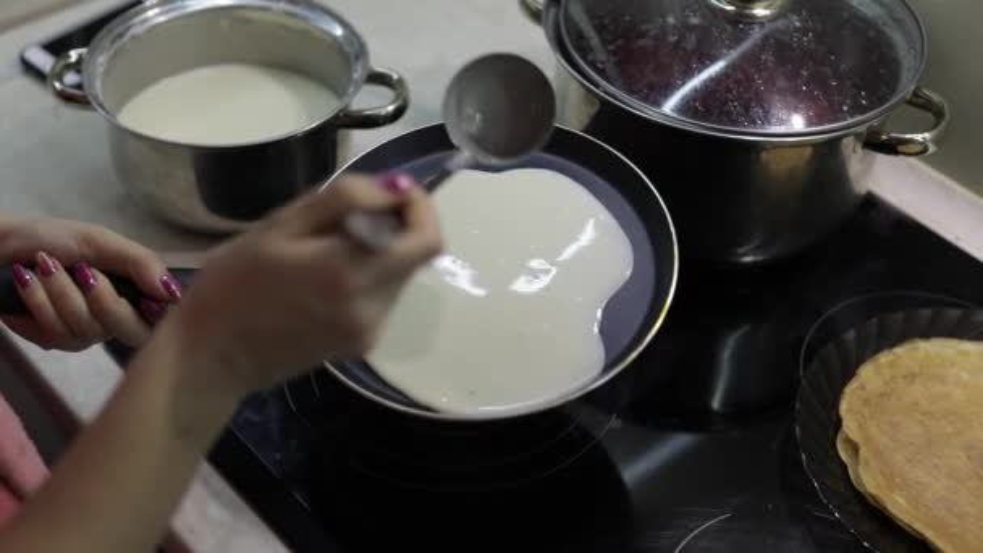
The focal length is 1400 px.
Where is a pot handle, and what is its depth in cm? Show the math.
Pixel: (914, 138)
Opposite edges: (878, 152), (946, 104)
Span in the image = sqrt((946 - 878)^2 + (152 - 104)^2) = 83 px
True span: about 5.6 cm
Distance = focal length * true span / span in the image = 1400 * 5.6 / 83 = 94.5 cm
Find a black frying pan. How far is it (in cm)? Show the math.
Pixel: (597, 180)
Opposite edges: (341, 170), (675, 244)
Span in the image = sqrt((675 - 341)^2 + (244 - 170)^2) = 342 px
True span: about 22.8 cm
Distance = focal length * true span / span in the image = 1400 * 22.8 / 342 = 93.3 cm
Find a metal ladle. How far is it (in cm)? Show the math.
Pixel: (480, 128)
Opposite edges: (361, 241), (542, 71)
Span in the image = sqrt((542 - 361)^2 + (241 - 71)^2) = 248 px
True span: about 15.9 cm
Distance = focal length * true span / span in the image = 1400 * 15.9 / 248 = 89.8 cm
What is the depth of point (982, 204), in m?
1.12
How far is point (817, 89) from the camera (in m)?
0.95
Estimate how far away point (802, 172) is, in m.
0.94
